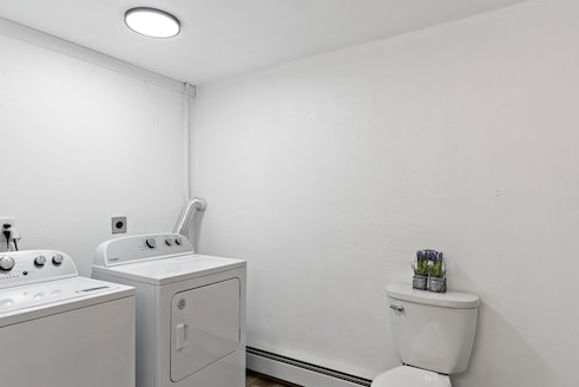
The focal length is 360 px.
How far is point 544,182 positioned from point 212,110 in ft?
7.26

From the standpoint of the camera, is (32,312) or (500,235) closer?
(32,312)

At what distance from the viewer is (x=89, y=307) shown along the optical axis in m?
1.41

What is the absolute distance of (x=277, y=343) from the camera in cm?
246

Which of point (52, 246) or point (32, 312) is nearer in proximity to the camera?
point (32, 312)

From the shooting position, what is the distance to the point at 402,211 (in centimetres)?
205

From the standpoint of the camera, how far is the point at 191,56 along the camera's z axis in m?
2.34

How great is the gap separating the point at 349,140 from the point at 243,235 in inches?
41.2

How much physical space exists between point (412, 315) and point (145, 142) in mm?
2092

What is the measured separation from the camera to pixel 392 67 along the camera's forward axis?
82.8 inches

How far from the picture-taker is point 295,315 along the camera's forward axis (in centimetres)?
239

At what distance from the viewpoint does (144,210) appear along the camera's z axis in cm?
256

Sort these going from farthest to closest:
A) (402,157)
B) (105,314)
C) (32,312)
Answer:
(402,157) > (105,314) > (32,312)

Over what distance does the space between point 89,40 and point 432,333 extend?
98.3 inches

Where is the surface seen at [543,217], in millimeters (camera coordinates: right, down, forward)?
(1194, 116, 1718)

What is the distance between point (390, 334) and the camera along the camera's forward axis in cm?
205

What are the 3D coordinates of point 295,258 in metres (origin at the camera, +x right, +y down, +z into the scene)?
(0.04, 0.44, 2.41)

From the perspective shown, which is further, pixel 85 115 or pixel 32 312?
pixel 85 115

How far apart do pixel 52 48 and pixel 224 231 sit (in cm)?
159

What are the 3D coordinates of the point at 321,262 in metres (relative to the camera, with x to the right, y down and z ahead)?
(0.20, 0.45, 2.31)

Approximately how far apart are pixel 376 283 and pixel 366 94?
113 centimetres

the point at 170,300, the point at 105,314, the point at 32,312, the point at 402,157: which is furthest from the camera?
the point at 402,157

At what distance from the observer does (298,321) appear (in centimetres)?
238
